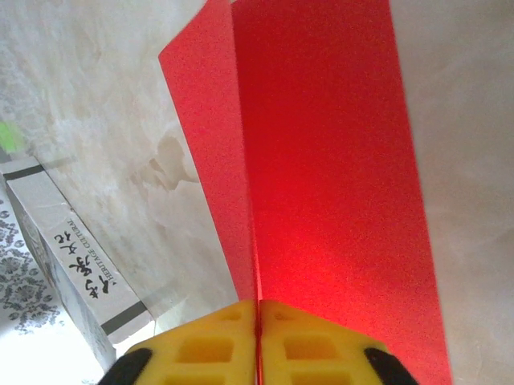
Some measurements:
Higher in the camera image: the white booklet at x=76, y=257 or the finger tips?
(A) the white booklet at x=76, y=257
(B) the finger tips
A
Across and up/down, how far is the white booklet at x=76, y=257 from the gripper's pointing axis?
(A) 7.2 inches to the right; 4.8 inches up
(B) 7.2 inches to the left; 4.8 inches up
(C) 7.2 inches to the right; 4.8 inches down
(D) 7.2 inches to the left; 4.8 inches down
D
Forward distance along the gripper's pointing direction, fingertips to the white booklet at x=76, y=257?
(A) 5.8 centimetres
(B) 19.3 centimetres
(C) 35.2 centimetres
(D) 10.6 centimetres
B
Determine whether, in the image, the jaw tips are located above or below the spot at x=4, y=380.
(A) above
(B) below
A
